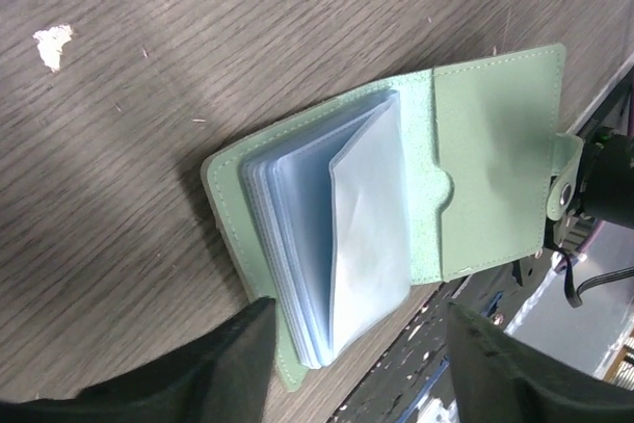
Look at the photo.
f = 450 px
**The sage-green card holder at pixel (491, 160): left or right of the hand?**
Easy: right.

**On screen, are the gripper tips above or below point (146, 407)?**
In the shot, the gripper tips are above point (146, 407).

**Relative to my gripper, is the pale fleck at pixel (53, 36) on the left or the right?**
That's left.

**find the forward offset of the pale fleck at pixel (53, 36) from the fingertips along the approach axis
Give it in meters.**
Looks like 0.018 m.

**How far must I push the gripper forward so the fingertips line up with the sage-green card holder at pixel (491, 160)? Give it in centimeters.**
It's 7.5 cm.

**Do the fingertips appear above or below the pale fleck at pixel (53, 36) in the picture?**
The fingertips appear below the pale fleck at pixel (53, 36) in the picture.

